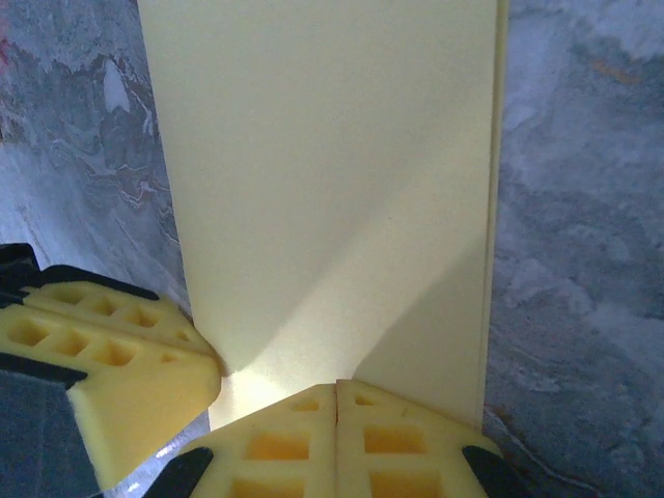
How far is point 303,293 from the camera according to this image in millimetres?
96

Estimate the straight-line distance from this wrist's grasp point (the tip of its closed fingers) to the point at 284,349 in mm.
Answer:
21

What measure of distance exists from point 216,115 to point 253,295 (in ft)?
0.16

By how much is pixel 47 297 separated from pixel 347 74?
0.376ft

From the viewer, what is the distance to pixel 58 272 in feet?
0.46

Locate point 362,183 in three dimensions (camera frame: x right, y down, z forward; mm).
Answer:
(6, -13, 77)

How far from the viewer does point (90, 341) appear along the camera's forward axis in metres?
0.12

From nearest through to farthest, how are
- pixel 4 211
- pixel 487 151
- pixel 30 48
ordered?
pixel 487 151 < pixel 30 48 < pixel 4 211

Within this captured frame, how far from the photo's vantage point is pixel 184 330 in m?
0.13

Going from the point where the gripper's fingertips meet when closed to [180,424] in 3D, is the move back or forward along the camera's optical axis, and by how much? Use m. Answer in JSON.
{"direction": "forward", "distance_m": 0.028}

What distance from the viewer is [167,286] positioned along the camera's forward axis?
0.492ft

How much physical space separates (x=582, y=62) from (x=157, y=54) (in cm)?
11.2

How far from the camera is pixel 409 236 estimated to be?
7.3cm

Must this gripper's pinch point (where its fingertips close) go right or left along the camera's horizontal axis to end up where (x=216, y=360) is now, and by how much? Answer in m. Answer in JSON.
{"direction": "left", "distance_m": 0.040}

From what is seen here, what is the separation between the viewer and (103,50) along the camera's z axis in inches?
5.63

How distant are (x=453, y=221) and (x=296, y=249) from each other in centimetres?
4.0

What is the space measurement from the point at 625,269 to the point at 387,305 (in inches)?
1.57

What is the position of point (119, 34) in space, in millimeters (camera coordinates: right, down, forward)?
(-70, -71, 132)

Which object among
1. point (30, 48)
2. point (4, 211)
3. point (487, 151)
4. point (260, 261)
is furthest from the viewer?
point (4, 211)

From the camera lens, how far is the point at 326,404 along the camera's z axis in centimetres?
7.9

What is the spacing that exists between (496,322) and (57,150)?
0.23 metres

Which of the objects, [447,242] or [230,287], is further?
[230,287]

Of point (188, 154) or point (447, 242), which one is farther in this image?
point (188, 154)

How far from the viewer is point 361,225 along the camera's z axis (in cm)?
8.0

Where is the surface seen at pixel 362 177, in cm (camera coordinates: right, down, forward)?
(0.6, -1.4, 7.7)

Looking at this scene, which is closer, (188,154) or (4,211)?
(188,154)

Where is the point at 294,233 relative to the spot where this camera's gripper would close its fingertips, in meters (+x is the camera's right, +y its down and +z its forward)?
(-0.010, -0.039, 0.001)
